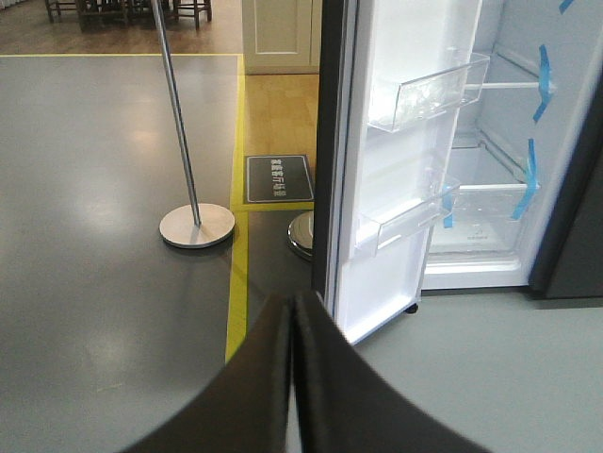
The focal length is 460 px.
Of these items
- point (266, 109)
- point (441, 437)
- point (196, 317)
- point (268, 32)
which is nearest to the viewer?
point (441, 437)

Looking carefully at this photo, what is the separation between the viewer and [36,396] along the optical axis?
113.8 centimetres

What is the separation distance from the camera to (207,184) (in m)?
2.030

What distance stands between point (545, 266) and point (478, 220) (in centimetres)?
23.4

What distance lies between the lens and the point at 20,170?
7.080ft

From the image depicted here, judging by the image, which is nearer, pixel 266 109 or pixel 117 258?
pixel 117 258

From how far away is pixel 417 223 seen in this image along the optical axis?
3.482ft

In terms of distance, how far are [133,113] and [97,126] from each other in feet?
0.804

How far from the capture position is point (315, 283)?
1046mm

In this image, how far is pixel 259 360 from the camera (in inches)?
3.31

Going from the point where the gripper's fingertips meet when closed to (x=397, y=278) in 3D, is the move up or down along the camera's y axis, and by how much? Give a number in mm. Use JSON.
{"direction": "down", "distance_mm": 159}

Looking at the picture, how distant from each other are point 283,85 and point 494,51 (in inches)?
74.99

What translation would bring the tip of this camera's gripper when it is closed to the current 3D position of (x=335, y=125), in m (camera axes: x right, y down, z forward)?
(0.080, -0.174, 0.700)

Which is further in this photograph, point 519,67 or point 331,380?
point 519,67

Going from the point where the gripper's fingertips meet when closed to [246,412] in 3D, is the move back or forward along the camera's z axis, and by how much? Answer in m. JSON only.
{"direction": "back", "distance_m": 0.053}

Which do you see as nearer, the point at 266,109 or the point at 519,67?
the point at 519,67

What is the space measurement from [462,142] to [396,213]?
0.719 metres

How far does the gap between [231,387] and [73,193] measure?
2101 mm

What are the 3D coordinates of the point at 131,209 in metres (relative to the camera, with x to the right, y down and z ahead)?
(-0.631, 0.009, 1.861)

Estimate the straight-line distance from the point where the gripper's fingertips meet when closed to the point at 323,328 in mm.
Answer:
27

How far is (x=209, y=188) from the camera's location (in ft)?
6.579

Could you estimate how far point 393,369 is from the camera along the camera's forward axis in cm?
119.3

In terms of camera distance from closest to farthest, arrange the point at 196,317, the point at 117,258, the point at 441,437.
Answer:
the point at 441,437
the point at 196,317
the point at 117,258

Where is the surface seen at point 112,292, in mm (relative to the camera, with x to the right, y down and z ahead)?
(-550, 264, 1452)

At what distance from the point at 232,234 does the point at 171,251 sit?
22.5 centimetres

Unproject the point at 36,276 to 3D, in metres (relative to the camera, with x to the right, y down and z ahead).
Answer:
(-0.820, 0.224, 1.520)

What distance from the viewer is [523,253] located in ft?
4.565
